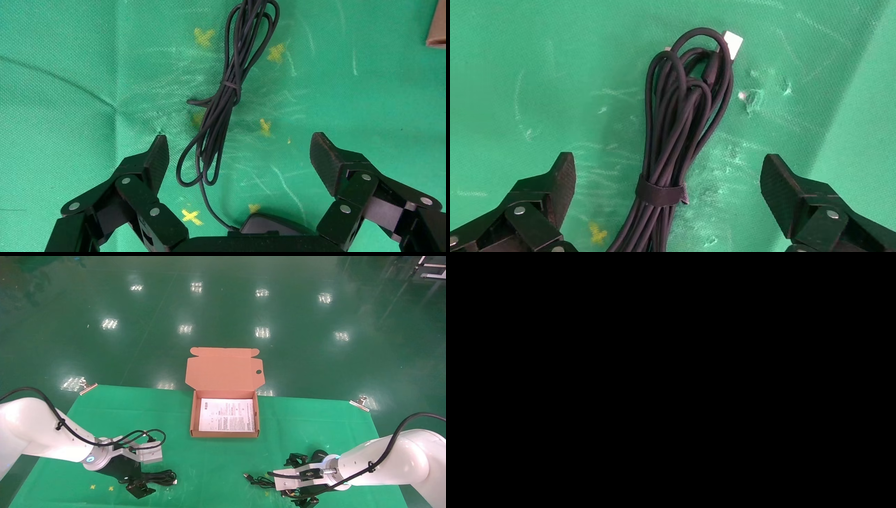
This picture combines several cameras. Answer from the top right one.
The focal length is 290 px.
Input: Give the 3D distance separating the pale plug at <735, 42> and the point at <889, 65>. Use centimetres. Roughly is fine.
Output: 8 centimetres
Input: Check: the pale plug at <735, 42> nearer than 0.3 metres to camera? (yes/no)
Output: Yes
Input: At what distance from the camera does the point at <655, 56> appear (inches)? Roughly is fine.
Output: 5 inches
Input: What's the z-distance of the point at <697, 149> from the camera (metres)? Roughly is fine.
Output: 0.14 metres
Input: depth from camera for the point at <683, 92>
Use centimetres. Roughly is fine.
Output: 13 centimetres
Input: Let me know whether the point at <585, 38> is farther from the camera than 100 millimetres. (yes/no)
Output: Yes
